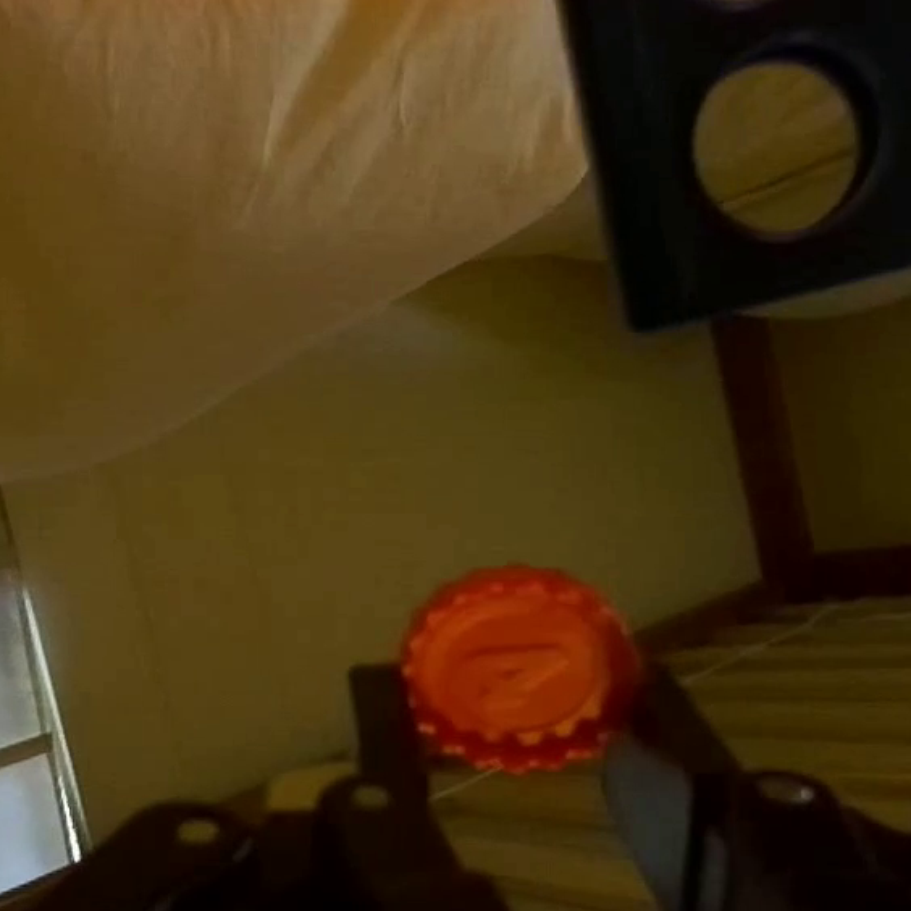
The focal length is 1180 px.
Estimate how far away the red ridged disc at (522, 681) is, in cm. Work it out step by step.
Real span ≈ 2.6 cm
Endpoints: (522, 566), (522, 772)
Span in pixels = 772 - 566 = 206 px
Depth = focal length × real span / span in pixels = 1180 × 2.6 / 206 = 14.9 cm
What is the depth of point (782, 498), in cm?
201.8
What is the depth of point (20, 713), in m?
1.330
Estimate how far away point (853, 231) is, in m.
0.164
